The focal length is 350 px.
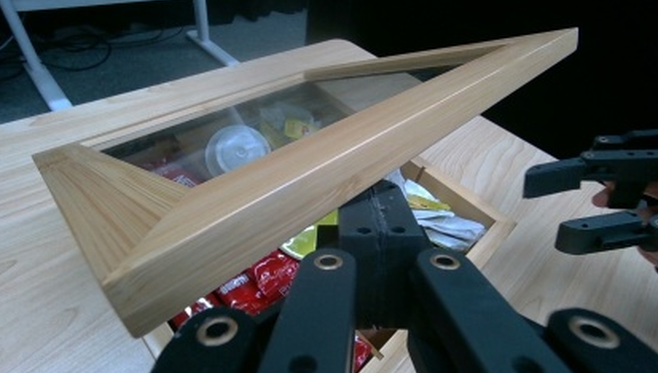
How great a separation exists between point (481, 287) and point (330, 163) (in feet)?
0.14

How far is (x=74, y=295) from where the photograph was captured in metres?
0.24

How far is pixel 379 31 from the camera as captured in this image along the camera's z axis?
110.1 cm

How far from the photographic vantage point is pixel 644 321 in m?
0.29

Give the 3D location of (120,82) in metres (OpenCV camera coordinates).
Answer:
(-0.923, -0.462, 1.528)

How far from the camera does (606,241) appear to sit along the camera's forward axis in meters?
0.20

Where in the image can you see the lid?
(311, 177)

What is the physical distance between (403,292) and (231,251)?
0.04 meters

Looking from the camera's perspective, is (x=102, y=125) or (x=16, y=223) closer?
(x=16, y=223)

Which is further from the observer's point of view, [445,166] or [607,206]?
[445,166]

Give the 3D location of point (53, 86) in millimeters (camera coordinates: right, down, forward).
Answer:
(-1094, -395, 1370)

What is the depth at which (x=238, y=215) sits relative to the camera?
7.1cm

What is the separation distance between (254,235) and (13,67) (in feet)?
6.66

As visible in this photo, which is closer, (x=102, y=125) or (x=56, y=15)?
(x=102, y=125)

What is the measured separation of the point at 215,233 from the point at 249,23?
7.775 feet

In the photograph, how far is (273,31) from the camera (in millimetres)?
2117

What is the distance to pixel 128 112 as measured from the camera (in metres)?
0.39

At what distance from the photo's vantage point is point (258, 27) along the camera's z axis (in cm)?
212.3
